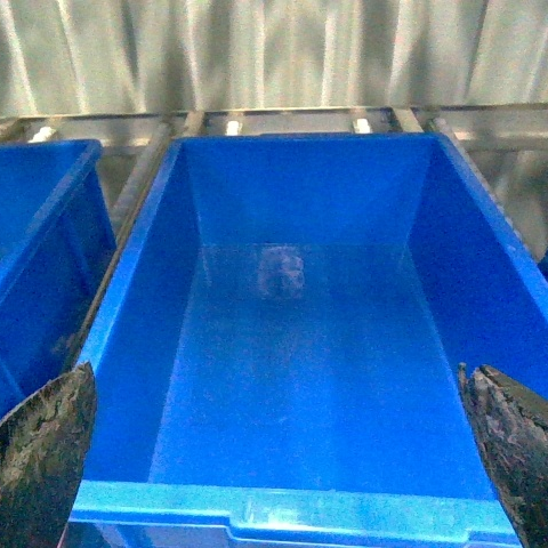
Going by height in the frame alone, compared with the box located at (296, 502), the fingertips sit higher.
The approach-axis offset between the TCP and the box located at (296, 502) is 6.7 centimetres.
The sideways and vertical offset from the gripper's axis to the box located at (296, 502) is 2.1 centimetres to the right and 14.4 centimetres down.
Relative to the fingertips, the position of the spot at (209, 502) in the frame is lower.
